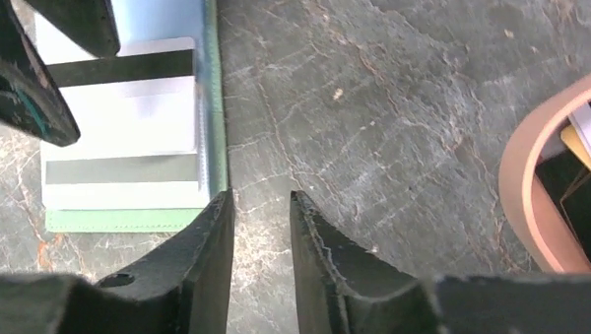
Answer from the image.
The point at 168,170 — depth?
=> Depth: 7.9 inches.
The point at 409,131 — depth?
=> Depth: 7.6 inches.
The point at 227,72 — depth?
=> Depth: 8.1 inches.
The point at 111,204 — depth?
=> Depth: 8.2 inches.
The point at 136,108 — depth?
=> Depth: 7.9 inches.
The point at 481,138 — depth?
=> Depth: 7.4 inches.
